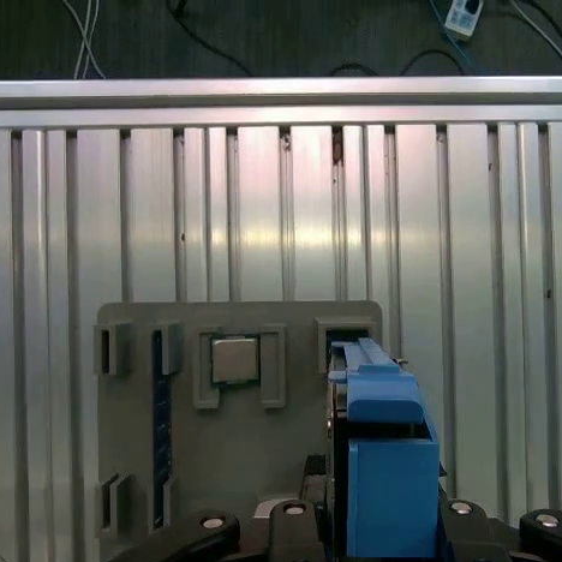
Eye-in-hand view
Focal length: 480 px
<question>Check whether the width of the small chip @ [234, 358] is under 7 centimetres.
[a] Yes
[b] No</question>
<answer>[a] Yes</answer>
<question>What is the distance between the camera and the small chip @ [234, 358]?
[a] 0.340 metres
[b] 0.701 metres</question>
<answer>[a] 0.340 metres</answer>
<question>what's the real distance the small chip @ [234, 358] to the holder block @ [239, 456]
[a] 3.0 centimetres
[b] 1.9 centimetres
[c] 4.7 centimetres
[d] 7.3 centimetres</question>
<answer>[d] 7.3 centimetres</answer>
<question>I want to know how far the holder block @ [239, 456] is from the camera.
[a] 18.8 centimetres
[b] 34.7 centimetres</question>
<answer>[b] 34.7 centimetres</answer>
